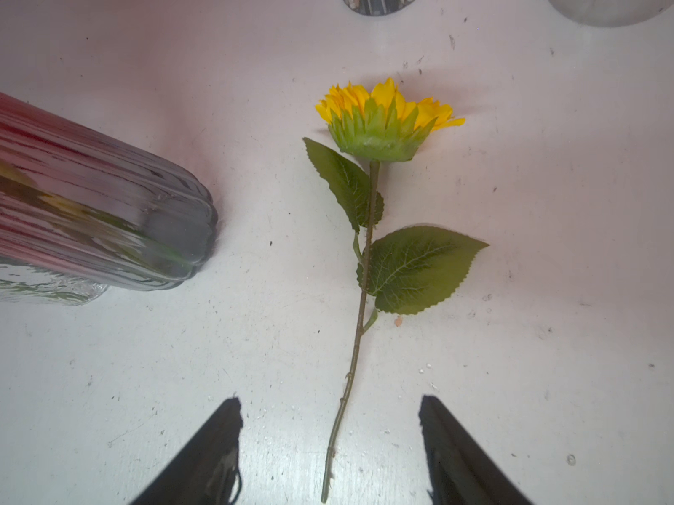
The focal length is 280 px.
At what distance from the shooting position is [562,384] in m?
0.186

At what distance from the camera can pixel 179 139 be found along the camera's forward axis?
0.286 m

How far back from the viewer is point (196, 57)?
0.300m

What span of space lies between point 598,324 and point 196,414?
0.997 ft

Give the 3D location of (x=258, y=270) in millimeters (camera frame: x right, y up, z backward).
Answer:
(-69, -15, -244)

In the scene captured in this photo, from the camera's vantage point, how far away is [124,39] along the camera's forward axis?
1.082 ft

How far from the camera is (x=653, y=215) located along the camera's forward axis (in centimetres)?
19.1

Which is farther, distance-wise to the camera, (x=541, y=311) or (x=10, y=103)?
(x=541, y=311)

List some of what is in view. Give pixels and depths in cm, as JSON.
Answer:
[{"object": "small sunflower", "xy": [385, 118], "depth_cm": 17.8}]

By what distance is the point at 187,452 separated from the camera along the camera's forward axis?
70mm

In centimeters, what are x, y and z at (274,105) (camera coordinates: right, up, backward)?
(-6.0, 13.1, -26.9)

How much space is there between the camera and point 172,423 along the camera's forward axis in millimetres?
238

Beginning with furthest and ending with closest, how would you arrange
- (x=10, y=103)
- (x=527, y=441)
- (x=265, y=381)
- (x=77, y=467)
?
(x=77, y=467), (x=265, y=381), (x=527, y=441), (x=10, y=103)

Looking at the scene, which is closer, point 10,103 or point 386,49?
point 10,103

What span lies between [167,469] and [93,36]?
19.05 inches

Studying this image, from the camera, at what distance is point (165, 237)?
20.8cm

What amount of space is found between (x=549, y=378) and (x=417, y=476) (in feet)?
0.353

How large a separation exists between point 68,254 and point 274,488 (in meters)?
0.207
